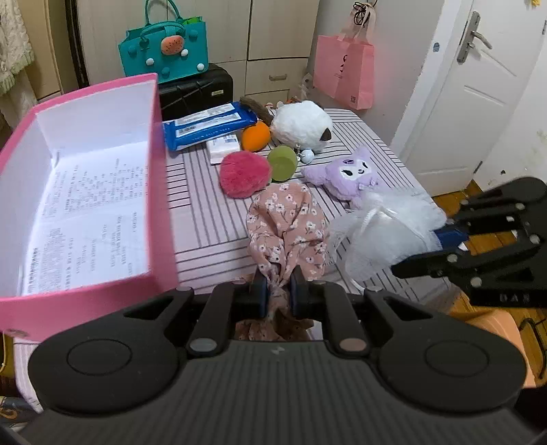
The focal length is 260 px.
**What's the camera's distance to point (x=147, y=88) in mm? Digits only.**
270

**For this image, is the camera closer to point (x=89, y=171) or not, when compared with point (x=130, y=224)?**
no

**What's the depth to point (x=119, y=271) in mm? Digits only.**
207

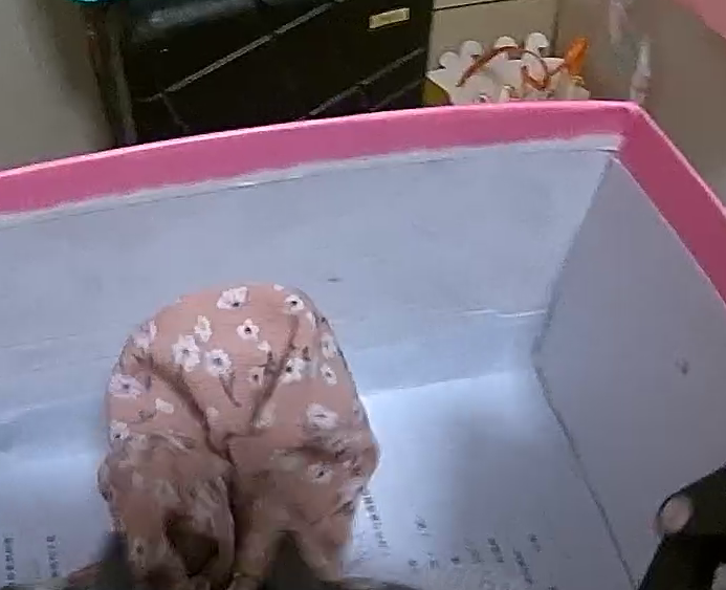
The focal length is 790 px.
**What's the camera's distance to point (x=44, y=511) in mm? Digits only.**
203

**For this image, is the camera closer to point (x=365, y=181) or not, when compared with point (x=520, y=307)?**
yes

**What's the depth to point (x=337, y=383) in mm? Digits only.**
153

